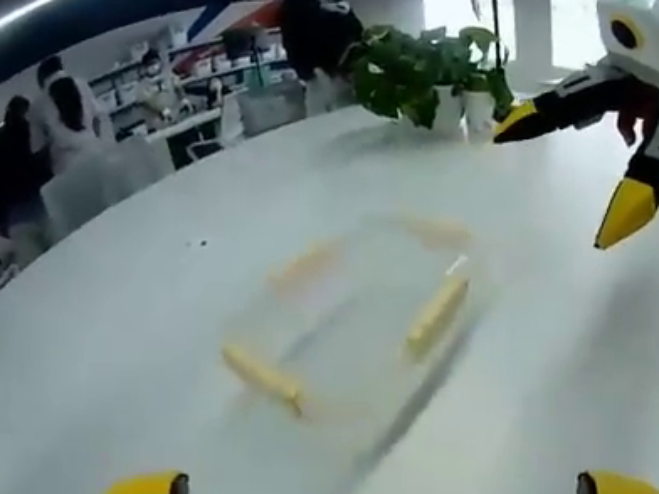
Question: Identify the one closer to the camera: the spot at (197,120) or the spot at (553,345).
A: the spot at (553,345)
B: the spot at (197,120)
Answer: A

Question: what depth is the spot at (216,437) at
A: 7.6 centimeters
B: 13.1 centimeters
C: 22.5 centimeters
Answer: C

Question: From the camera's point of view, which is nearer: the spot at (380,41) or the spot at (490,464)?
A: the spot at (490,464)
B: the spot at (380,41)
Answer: A

